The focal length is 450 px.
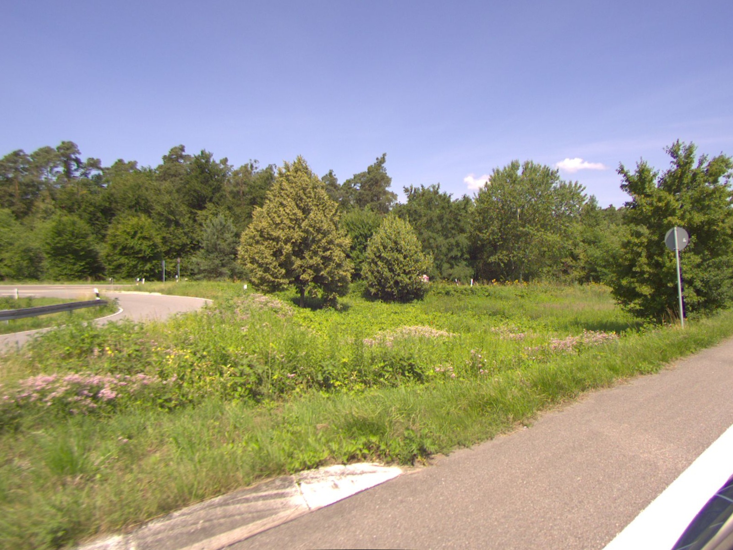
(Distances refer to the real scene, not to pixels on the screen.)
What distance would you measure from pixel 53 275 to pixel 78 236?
534cm

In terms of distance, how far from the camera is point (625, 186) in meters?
18.7

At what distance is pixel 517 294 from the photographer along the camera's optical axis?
1479 inches

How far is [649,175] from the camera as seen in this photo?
56.1 ft

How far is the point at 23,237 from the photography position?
59229mm

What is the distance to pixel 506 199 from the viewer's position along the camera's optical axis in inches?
2156

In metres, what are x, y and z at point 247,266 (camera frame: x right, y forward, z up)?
(-7.29, 27.74, 0.51)

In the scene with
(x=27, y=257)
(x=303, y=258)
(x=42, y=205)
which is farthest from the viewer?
(x=42, y=205)

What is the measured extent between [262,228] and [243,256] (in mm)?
2250

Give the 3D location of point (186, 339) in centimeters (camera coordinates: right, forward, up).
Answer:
(-278, 701, -96)

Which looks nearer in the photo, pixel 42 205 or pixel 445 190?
pixel 445 190

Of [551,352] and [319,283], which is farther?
[319,283]

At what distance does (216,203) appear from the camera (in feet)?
230

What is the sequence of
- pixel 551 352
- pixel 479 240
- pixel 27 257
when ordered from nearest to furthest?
pixel 551 352 < pixel 479 240 < pixel 27 257

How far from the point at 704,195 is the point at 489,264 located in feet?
158

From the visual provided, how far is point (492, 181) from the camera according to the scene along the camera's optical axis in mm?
53617

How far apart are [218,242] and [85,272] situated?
54.4 feet

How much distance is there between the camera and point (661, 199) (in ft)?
54.8

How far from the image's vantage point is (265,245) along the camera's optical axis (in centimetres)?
2693

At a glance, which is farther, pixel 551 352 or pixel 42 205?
pixel 42 205

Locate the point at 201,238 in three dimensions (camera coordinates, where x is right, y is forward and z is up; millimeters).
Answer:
(-23859, 65656, 5168)

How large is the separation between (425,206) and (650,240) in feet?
131

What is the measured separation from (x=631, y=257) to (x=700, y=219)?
259 cm
